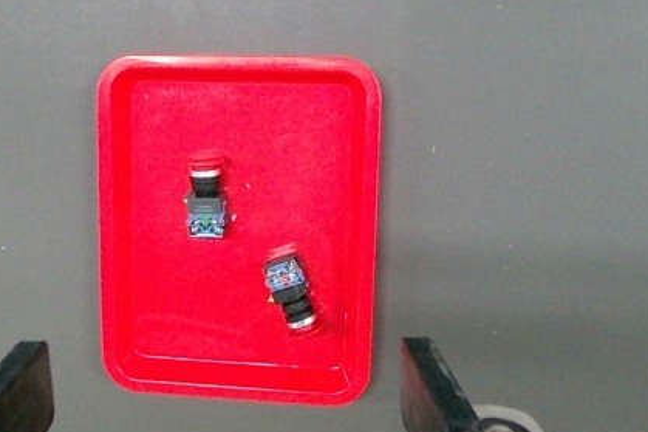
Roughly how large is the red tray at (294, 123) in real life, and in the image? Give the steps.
Actual span ≈ 33.3 cm
Edge pixels: (236, 397), (240, 58)
Apparent span = √((240 − 236)² + (397 − 58)²) = 339 px
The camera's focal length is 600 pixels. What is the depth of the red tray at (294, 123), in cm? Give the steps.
Distance = focal length × actual span ÷ apparent span = 600 × 33.3 ÷ 339 = 58.9 cm
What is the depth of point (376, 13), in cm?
55.7
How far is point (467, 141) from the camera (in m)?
0.56
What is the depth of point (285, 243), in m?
0.59
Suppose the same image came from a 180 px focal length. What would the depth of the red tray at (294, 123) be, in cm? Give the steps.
Distance = focal length × actual span ÷ apparent span = 180 × 33.3 ÷ 339 = 17.7 cm
